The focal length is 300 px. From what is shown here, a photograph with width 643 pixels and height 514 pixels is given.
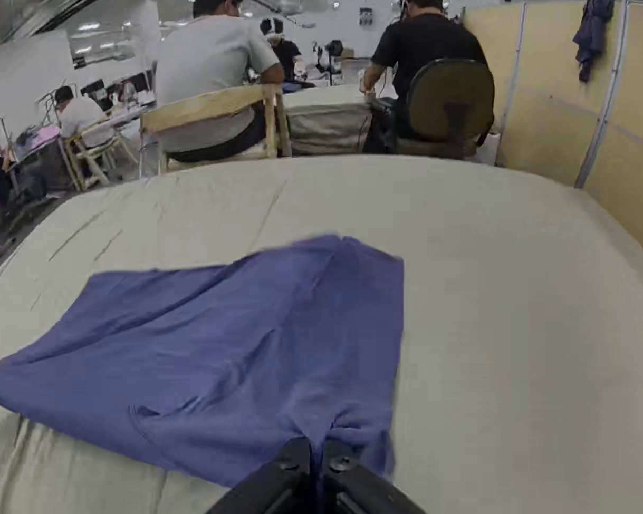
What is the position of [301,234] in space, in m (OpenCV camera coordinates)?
(-0.035, -0.040, 0.539)

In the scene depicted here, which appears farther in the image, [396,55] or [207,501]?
[396,55]

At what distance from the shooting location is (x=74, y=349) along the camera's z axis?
335 mm

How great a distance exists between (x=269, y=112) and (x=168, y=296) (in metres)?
0.998

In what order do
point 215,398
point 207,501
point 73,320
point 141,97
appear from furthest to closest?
point 141,97 > point 73,320 > point 215,398 > point 207,501

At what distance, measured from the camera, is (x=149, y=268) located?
499 millimetres

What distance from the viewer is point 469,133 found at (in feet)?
4.075

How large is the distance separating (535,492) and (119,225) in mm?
936

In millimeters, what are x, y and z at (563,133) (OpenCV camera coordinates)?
(1298, -754, 1225)

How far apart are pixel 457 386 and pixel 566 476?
17.1 cm

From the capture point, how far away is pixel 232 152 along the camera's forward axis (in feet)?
3.757

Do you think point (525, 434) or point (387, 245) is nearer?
point (525, 434)

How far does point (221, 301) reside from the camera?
0.401 m

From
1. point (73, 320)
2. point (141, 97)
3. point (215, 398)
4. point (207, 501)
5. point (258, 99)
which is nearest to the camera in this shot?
point (207, 501)

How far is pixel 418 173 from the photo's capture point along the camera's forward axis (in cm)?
75.8

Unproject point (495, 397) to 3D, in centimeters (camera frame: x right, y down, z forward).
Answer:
(19.6, 14.9, 27.2)

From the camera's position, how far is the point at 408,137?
137.1 cm

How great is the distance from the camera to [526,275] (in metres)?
0.429

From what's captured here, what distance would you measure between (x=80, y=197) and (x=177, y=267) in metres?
0.869

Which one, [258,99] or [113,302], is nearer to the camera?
[113,302]

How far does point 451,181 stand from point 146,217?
768 millimetres

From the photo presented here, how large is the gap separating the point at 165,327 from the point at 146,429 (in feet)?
0.502

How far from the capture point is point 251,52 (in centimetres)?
100.3
